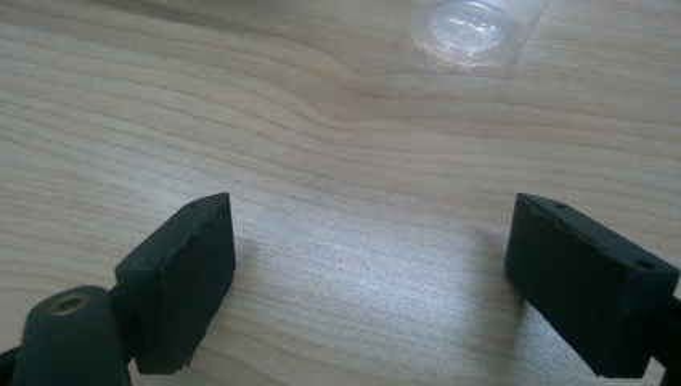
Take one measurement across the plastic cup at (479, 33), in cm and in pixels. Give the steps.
Real span ≈ 5.0 cm
Endpoints: (411, 33), (529, 33)
Span in the image = 529 - 411 = 118 px
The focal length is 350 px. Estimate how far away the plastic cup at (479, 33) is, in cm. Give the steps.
Depth = focal length * real span / span in the image = 350 * 5.0 / 118 = 14.8 cm
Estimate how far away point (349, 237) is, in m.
0.107
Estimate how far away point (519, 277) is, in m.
0.093
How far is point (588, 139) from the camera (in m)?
0.124
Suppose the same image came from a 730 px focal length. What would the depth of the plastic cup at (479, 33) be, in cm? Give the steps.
Depth = focal length * real span / span in the image = 730 * 5.0 / 118 = 30.9 cm
